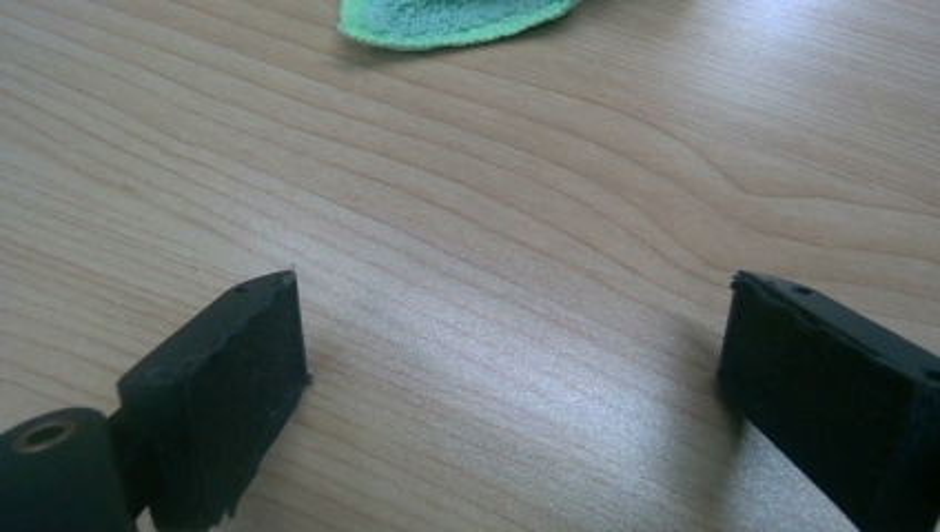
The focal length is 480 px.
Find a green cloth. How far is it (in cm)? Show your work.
Location: (400, 25)
Edge pixels: (338, 25), (535, 25)
Apparent span = 535 − 338 = 197 px
Actual span ≈ 5.9 cm
Distance from the camera = focal length × actual span ÷ apparent span = 480 × 5.9 ÷ 197 = 14.4 cm
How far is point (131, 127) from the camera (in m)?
0.13
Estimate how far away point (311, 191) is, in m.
0.12
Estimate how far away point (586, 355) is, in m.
0.10
